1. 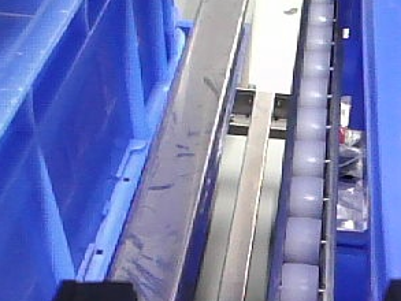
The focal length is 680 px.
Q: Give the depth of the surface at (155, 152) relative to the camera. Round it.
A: 0.42 meters
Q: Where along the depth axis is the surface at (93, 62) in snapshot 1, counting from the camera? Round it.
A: 0.35 meters
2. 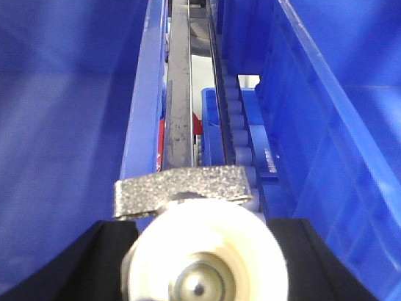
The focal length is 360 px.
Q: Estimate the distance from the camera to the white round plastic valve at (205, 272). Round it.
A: 0.09 meters
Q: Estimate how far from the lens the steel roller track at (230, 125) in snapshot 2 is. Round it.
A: 0.52 meters
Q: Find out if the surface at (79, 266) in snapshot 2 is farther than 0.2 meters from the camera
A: no
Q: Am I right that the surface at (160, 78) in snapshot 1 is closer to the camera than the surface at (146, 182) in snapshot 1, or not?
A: no
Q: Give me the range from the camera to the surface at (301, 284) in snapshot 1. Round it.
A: 0.39 meters
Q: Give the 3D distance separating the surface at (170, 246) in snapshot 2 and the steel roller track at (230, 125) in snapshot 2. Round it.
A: 0.44 meters
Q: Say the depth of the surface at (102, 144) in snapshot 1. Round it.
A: 0.41 meters
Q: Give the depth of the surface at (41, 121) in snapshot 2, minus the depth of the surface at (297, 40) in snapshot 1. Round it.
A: -0.10 meters
